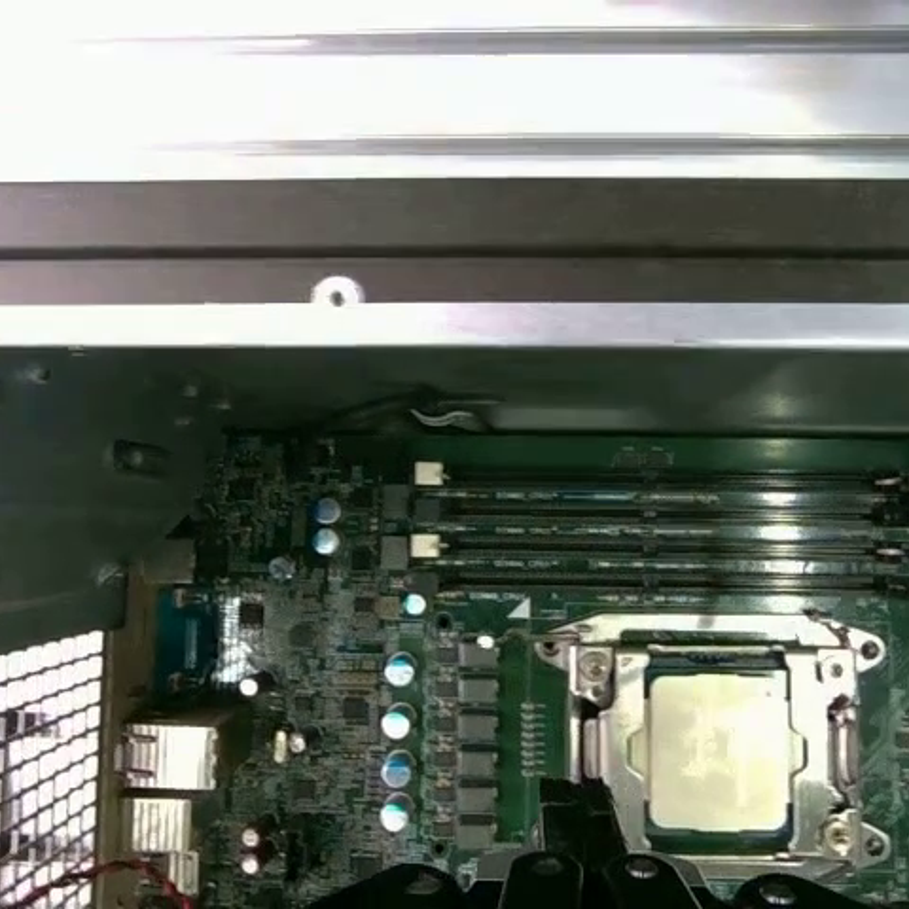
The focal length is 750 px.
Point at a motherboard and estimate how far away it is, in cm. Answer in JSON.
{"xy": [803, 644], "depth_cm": 21.6}
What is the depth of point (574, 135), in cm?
26.4
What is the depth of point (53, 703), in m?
0.171
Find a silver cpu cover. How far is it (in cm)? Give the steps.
Pixel: (714, 724)
Edge pixels: (569, 746), (858, 746)
Span in the image = 858 - 569 = 289 px
Real span ≈ 8.3 cm
Distance = focal length × real span / span in the image = 750 × 8.3 / 289 = 21.5 cm
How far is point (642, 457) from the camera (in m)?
0.227
